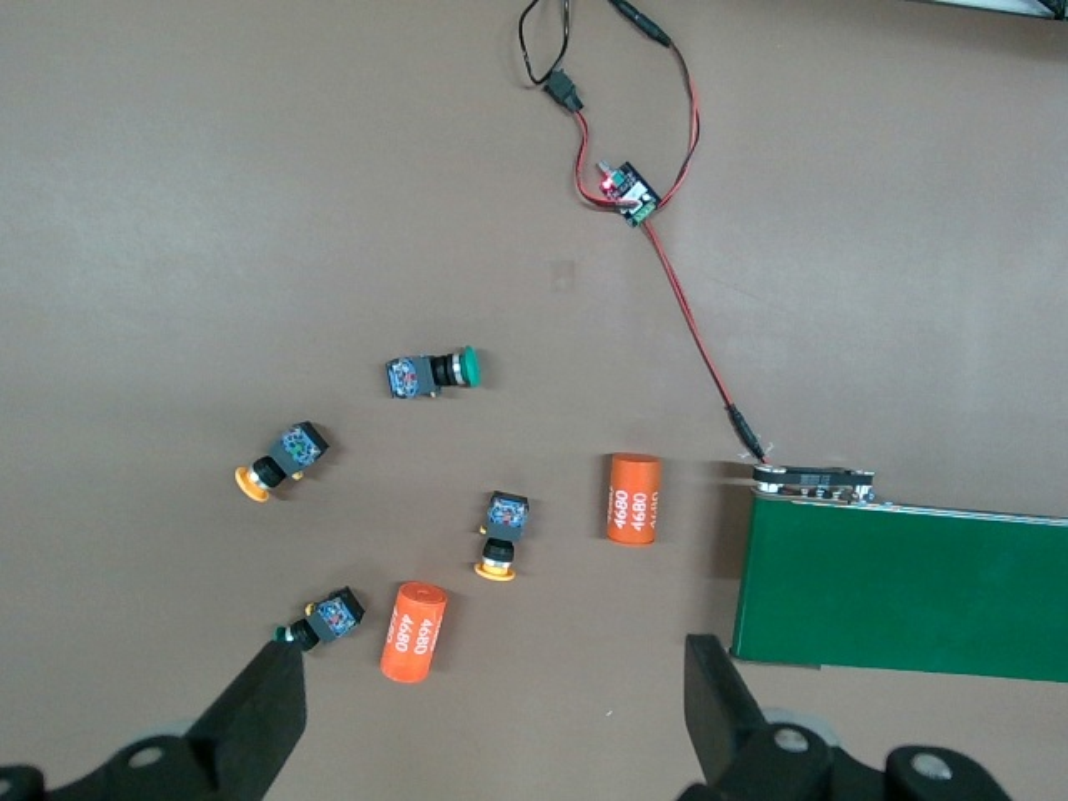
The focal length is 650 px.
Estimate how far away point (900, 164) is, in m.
0.60
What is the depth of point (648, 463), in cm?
58.4
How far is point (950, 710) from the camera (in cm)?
66.7
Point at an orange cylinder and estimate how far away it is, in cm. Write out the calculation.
Location: (421, 601)
Opposite edges: (400, 682), (425, 583)
Size in pixels = √((425 - 400)² + (682 - 583)²) = 102 px
Physical size ≈ 9.1 cm
Distance from the camera = focal length · physical size / size in pixels = 650 · 9.1 / 102 = 58.0 cm
